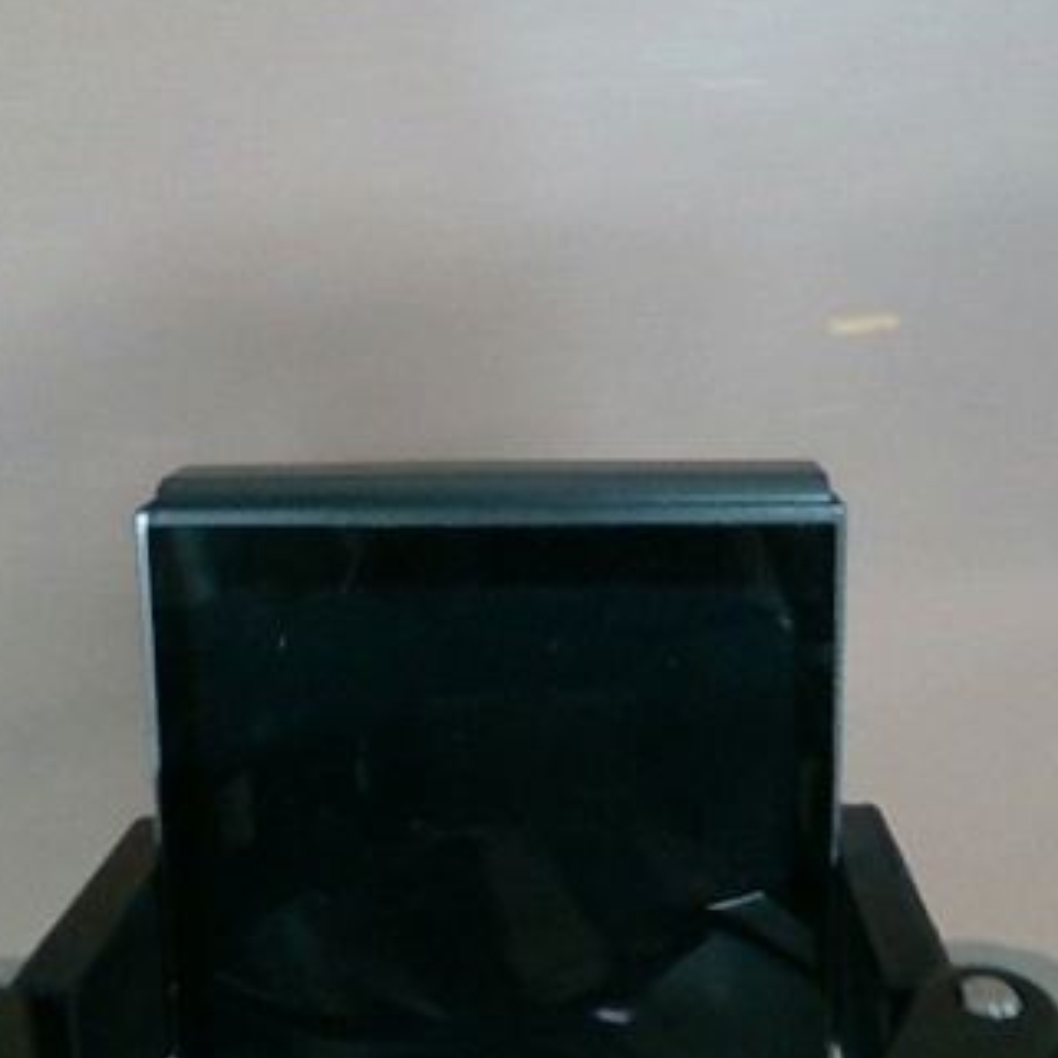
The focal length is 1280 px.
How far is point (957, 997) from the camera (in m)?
0.109
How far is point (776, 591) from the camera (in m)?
0.133
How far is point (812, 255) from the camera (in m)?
0.288
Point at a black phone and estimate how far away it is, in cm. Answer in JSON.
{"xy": [499, 720], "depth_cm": 13.7}
